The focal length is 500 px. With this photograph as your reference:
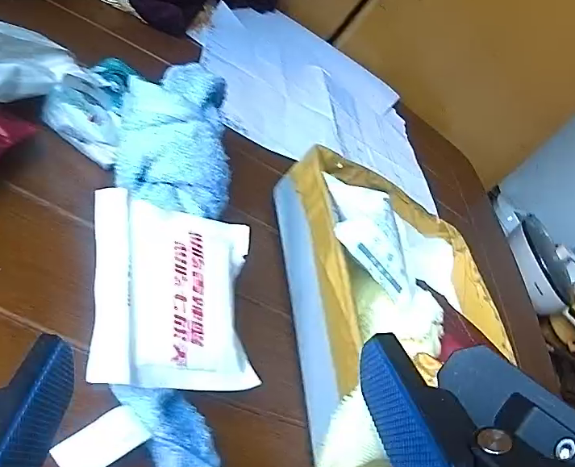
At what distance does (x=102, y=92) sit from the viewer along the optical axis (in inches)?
9.13

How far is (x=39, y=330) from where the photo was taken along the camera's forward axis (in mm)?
177

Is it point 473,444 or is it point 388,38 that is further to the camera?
point 388,38

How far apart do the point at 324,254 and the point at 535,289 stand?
1.13m

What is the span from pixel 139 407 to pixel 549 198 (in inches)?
73.13

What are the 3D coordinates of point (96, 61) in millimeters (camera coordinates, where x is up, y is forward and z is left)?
(118, 309, 129)

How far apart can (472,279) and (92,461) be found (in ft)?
1.08

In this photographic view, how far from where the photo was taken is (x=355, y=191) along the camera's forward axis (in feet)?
0.92

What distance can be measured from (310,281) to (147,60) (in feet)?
0.69

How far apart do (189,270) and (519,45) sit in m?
0.69

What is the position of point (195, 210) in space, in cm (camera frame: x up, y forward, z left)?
(1.0, 22.0, 4.1)

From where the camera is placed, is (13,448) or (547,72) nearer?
(13,448)

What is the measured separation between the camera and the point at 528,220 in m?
1.30

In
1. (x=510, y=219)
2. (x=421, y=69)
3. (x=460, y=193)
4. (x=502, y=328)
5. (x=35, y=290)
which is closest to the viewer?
(x=35, y=290)

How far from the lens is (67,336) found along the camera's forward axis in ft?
0.60

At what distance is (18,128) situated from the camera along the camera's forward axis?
0.21 m

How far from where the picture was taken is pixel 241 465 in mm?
201

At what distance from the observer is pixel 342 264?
24.7cm

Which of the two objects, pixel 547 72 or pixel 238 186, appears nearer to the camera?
pixel 238 186

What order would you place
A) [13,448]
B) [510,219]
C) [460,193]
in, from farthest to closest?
[510,219] > [460,193] > [13,448]

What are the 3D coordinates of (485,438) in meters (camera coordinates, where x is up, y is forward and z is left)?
(-0.037, 0.080, -0.037)

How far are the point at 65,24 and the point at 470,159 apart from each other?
2.327 ft

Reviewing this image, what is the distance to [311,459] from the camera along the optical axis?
0.23 meters
